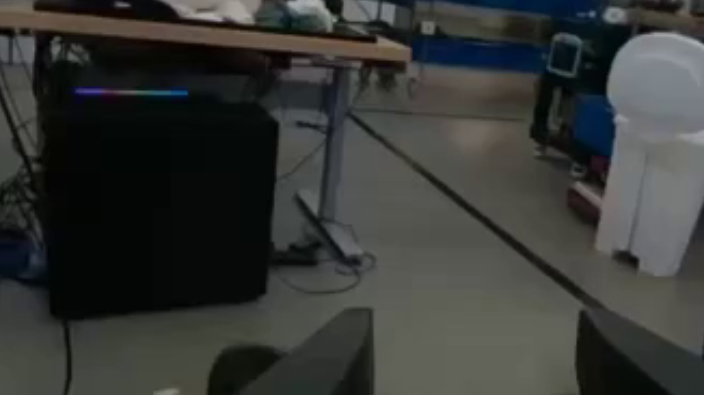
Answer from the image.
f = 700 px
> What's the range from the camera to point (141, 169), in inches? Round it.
74
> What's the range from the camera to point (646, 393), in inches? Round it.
3
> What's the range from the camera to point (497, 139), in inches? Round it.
179
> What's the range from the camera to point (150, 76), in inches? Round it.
85
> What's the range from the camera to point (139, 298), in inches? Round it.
78
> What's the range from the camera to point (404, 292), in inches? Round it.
91
